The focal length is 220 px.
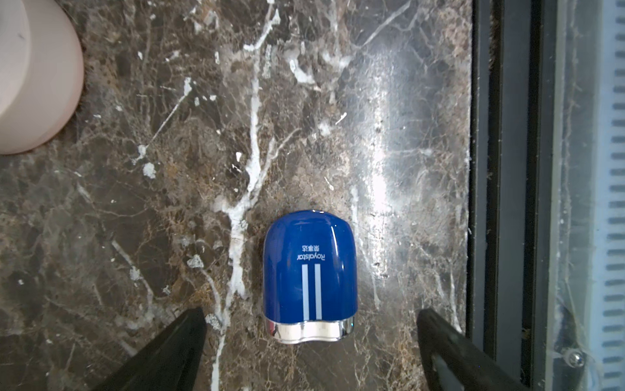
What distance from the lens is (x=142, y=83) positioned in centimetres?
14.1

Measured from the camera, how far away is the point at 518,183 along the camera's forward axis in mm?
158

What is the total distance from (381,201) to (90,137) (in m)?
0.19

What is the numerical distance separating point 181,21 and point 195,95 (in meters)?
0.04

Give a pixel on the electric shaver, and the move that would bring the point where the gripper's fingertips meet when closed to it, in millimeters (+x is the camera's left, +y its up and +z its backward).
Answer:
[309,267], offset (1, 14, -23)

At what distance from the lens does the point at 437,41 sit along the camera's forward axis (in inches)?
5.97

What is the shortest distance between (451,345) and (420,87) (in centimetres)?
14.4

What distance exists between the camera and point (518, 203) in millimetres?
158

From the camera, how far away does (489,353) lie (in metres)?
0.16

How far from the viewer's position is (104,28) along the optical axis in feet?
0.45

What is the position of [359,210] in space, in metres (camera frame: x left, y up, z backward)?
(-0.034, -0.010, -0.152)

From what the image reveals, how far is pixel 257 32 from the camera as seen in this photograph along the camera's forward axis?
14.4cm

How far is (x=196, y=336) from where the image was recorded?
0.291ft

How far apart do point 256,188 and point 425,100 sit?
5.11 inches

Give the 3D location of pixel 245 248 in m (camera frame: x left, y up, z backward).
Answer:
(0.043, -0.034, -0.148)
